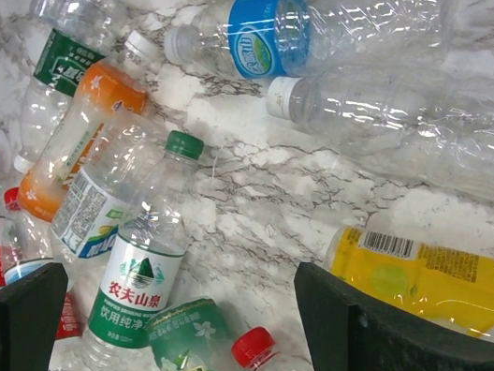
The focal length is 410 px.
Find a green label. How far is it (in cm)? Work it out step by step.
Position in the image: (68, 57)
Edge pixels: (53, 87), (78, 43)
Size in the image = √((78 - 53)² + (87 - 43)²) = 51 px
Real size ≈ 5.3 cm
Depth = focal length · real size / size in the image = 410 · 5.3 / 51 = 42.6 cm
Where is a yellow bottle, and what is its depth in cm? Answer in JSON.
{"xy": [492, 300], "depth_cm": 20.1}
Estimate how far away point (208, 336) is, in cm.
30.8
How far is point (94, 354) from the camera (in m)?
0.36
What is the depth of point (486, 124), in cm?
25.8
